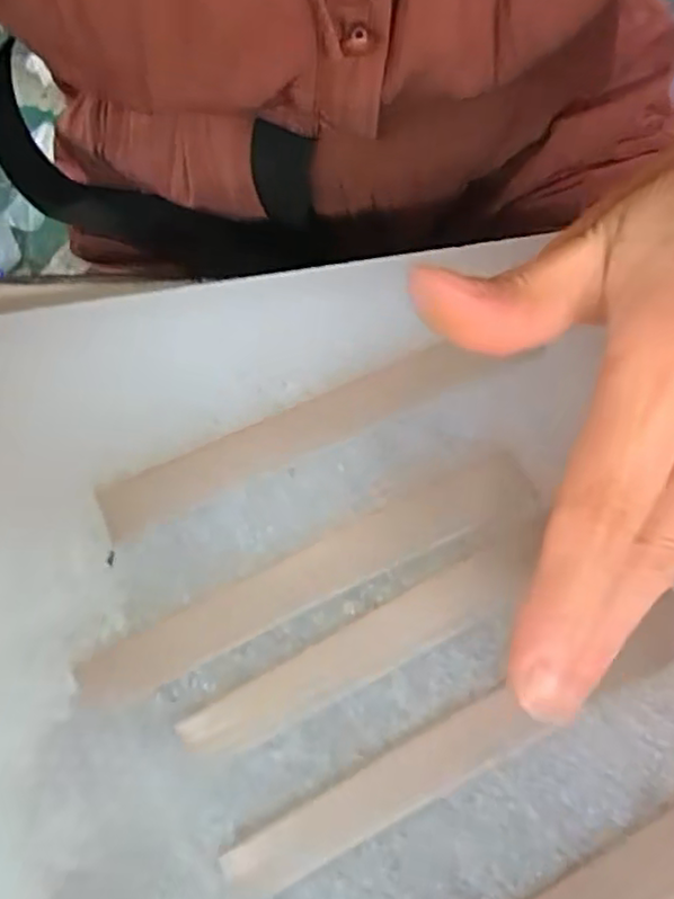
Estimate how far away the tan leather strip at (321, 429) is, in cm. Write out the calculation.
Endpoints: (102, 517), (471, 353)
True size ≈ 11.9 cm
Size in the image = √((471 - 102)² + (517 - 353)²) = 404 px
Focal length ≈ 720 px
Distance from the camera = focal length · true size / size in the image = 720 · 11.9 / 404 = 21.2 cm
